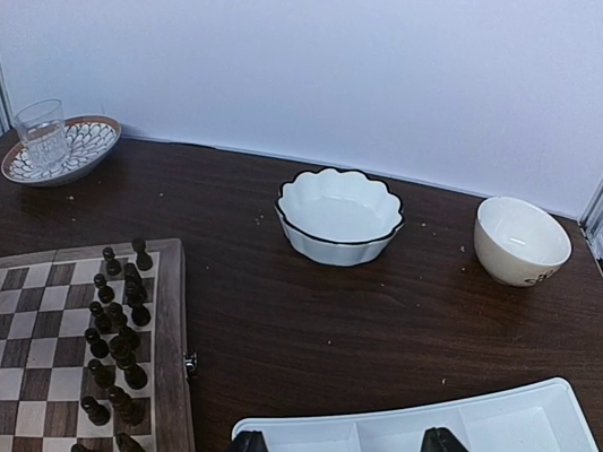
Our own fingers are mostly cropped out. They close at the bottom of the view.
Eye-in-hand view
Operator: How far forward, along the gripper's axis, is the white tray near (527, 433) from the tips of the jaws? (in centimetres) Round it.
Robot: 12 cm
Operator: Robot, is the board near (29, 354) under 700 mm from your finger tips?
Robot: Yep
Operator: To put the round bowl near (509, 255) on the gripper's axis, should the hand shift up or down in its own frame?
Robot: Down
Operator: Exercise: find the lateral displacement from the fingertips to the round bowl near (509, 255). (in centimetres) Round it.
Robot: 17 cm right
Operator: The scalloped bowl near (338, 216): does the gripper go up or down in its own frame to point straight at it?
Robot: Down
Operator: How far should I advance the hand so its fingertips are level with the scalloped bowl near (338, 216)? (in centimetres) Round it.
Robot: 37 cm
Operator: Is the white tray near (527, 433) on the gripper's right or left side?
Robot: Right
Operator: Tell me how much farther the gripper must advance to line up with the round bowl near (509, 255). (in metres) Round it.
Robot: 0.26 m
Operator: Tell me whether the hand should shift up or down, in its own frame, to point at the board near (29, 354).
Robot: Down
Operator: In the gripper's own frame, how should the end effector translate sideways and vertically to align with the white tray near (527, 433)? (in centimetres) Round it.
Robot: 16 cm right / 17 cm down
